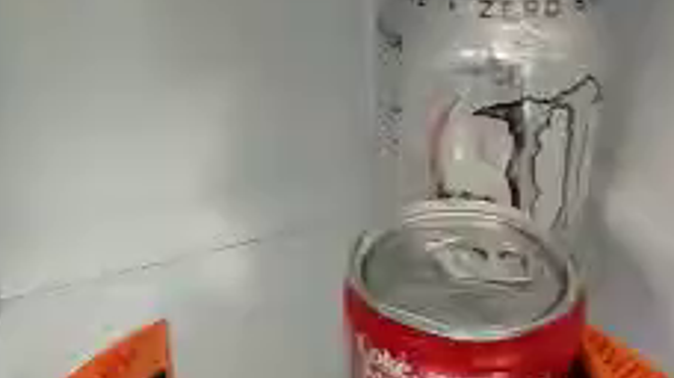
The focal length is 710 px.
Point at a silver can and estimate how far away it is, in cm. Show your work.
Location: (506, 95)
Edge pixels: (381, 82), (600, 115)
Size in the image = sqrt((600 - 381)^2 + (115 - 82)^2) = 221 px
Physical size ≈ 5.9 cm
Depth = focal length * physical size / size in the image = 710 * 5.9 / 221 = 19.0 cm
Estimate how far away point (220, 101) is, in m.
0.327
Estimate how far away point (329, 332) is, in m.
0.411
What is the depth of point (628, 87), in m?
0.212
